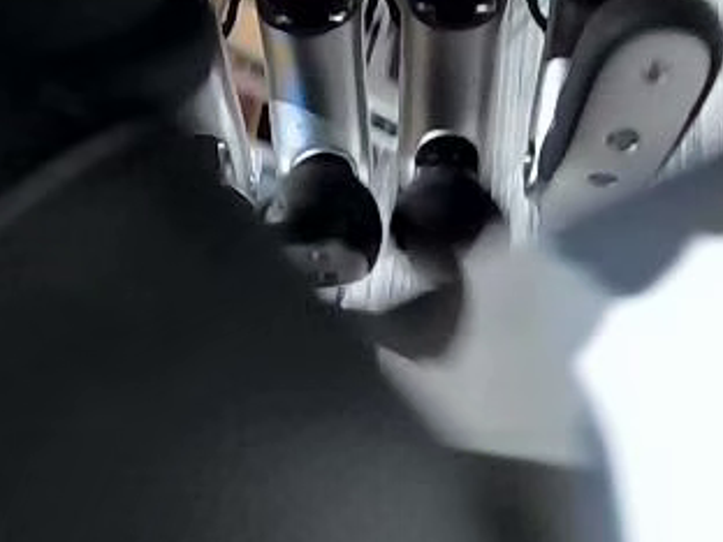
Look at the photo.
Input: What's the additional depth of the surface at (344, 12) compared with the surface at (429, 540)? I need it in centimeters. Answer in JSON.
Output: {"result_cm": 4}
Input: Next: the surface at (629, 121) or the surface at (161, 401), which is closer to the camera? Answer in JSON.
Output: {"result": "surface at (161, 401)"}
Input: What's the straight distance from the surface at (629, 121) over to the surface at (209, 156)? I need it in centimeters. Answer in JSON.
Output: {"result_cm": 5}
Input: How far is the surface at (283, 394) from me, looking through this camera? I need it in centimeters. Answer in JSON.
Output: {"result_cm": 6}
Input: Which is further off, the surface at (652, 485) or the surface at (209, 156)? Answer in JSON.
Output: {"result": "surface at (652, 485)"}
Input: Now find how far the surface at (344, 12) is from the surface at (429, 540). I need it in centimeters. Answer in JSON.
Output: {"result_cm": 8}
